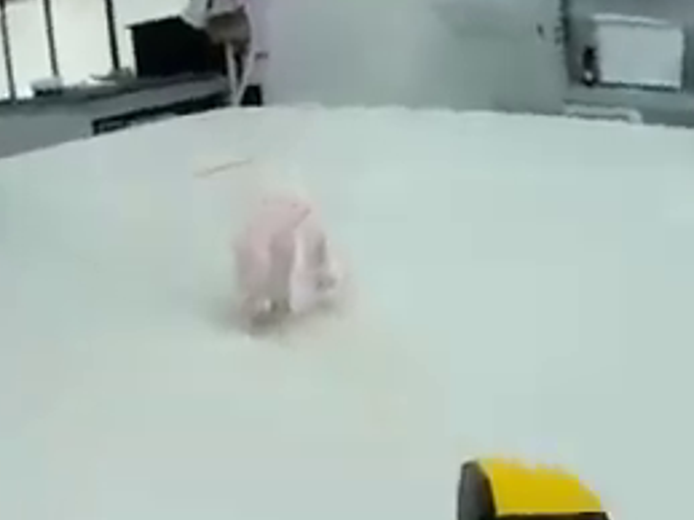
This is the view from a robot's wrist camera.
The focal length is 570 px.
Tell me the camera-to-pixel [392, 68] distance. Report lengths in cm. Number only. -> 260.0
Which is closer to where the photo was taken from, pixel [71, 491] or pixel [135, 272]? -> pixel [71, 491]
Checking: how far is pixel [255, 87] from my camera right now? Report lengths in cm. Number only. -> 292.5
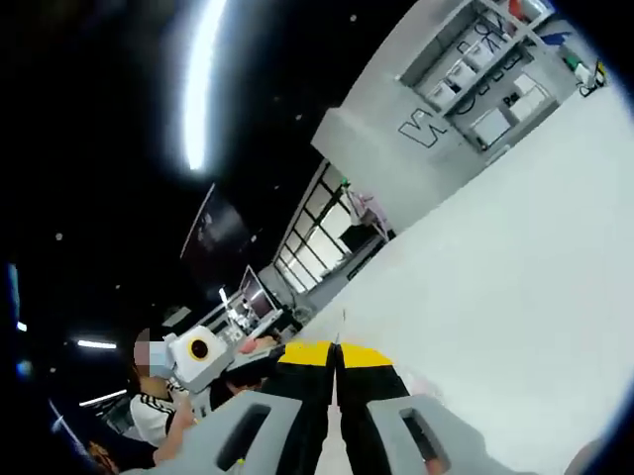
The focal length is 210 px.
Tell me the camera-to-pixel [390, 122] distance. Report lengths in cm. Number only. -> 212.5
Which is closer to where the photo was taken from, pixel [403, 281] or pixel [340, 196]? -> pixel [403, 281]
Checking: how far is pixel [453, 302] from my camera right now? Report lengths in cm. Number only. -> 24.0
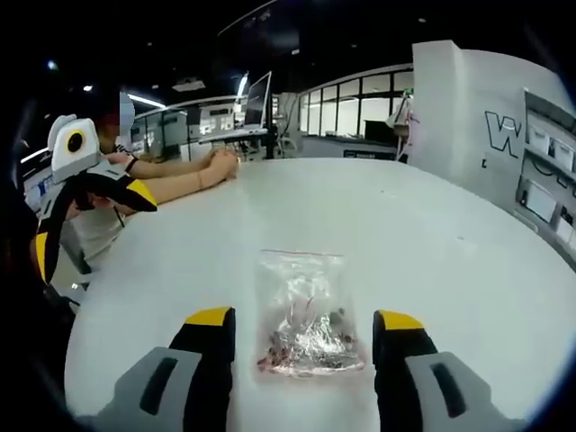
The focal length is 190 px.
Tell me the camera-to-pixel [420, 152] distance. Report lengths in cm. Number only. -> 199.6
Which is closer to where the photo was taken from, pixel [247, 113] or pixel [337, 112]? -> pixel [247, 113]
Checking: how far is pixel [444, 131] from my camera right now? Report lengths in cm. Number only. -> 158.7
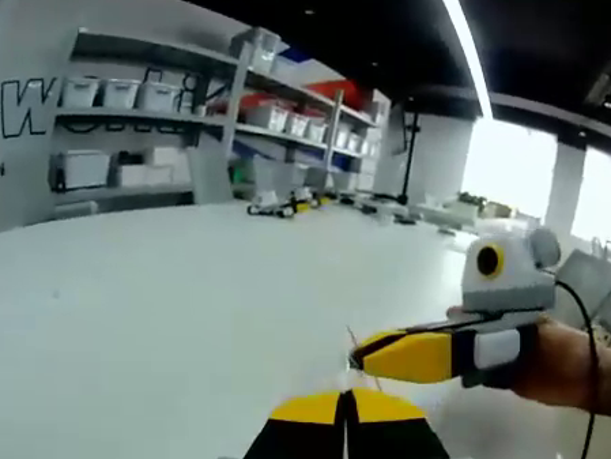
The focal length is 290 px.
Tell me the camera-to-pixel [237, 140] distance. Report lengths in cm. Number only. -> 302.9
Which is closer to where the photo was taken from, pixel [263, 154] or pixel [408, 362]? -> pixel [408, 362]
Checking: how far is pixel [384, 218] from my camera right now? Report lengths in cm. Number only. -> 124.9
